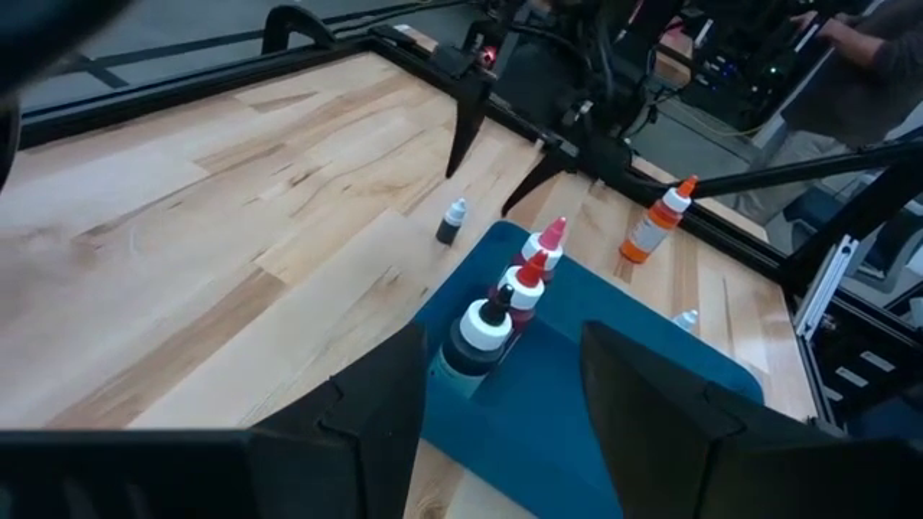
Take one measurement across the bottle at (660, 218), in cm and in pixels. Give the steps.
Actual span: about 11.7 cm
Endpoints: (625, 258), (695, 181)
Span in pixels = sqrt((695 - 625)^2 + (258 - 181)^2) = 104 px
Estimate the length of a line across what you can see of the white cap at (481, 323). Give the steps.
Actual span: about 2.7 cm
Endpoints: (466, 313), (505, 340)
Span in pixels = sqrt((505 - 466)^2 + (340 - 313)^2) = 47 px
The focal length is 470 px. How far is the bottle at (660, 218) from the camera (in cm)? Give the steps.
Distance = focal length * actual span / span in pixels = 470 * 11.7 / 104 = 52.9 cm
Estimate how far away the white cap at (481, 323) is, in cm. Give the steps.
Distance = focal length * actual span / span in pixels = 470 * 2.7 / 47 = 27.0 cm
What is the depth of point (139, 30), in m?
2.093
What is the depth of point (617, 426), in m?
0.084
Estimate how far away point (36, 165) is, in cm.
34.3
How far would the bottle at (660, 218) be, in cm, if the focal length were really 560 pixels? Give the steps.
Distance = focal length * actual span / span in pixels = 560 * 11.7 / 104 = 63.0 cm
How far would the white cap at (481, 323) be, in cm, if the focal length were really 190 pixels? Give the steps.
Distance = focal length * actual span / span in pixels = 190 * 2.7 / 47 = 10.9 cm
